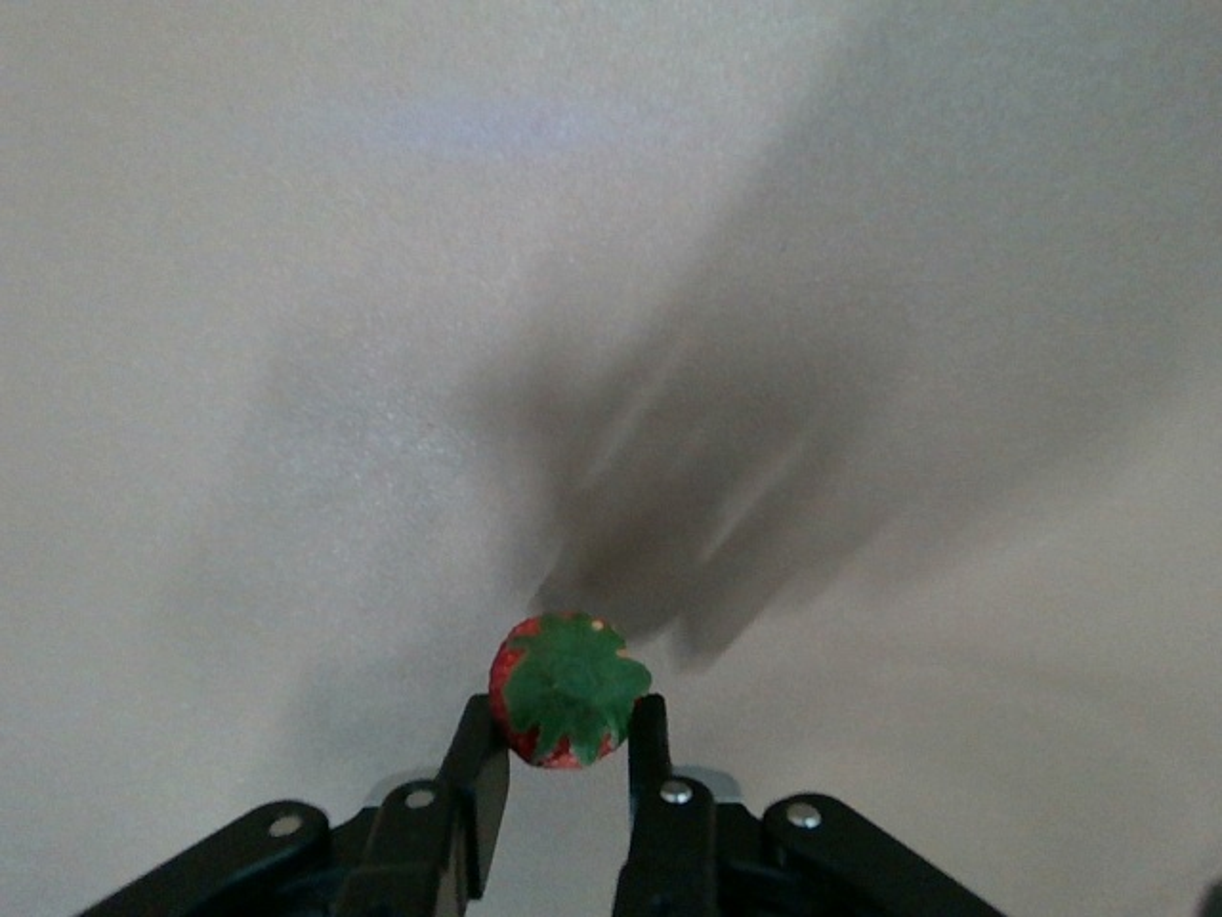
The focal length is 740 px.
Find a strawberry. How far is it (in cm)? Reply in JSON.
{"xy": [568, 690], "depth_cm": 13.8}
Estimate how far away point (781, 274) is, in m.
0.145
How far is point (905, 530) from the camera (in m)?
0.164
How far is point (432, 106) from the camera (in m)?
0.136
